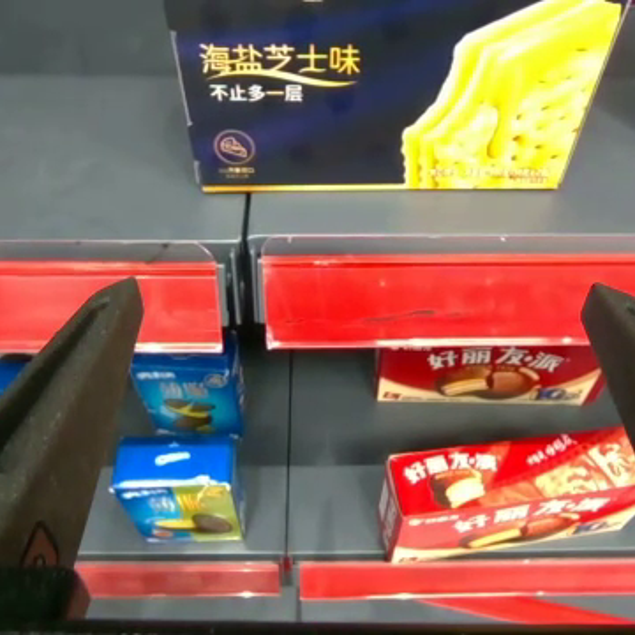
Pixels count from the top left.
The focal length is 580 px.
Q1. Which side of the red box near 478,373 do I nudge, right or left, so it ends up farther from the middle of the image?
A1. left

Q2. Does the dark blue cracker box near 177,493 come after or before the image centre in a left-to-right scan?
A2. before

